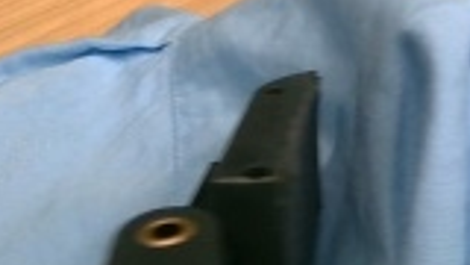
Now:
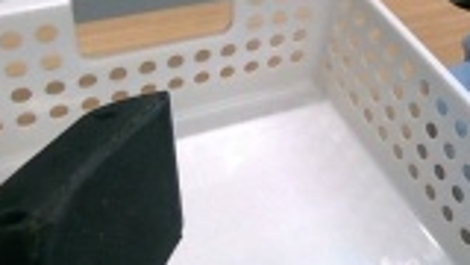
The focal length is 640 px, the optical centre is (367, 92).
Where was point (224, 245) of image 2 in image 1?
out of view
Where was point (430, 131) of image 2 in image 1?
out of view
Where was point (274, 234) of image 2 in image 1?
out of view
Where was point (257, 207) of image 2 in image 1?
out of view
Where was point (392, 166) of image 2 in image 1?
out of view
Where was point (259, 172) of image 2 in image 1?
out of view
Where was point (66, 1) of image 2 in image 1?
out of view
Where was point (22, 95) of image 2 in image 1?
out of view
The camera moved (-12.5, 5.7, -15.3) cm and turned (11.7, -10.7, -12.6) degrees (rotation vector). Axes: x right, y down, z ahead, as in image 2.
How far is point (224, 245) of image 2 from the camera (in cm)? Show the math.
Match in image 1: out of view, so can't triangulate
Depth ≈ 30.5 cm
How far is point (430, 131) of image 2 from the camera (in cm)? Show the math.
Match in image 1: out of view, so can't triangulate
Depth ≈ 32.1 cm
